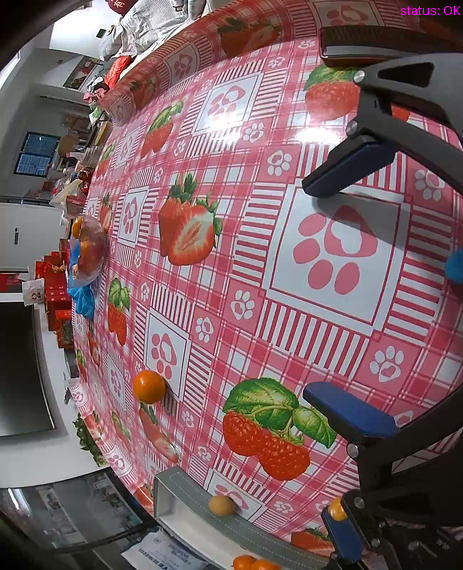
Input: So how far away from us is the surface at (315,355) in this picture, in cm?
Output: Approximately 11.2 centimeters.
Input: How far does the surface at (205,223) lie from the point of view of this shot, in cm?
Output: Approximately 16.1 centimeters.
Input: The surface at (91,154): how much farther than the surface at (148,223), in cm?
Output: Approximately 36.2 centimeters.
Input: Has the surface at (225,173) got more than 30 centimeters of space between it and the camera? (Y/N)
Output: N.
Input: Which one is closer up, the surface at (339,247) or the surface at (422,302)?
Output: The surface at (422,302).
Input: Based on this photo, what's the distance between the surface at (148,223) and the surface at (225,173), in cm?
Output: Approximately 11.0 centimeters.
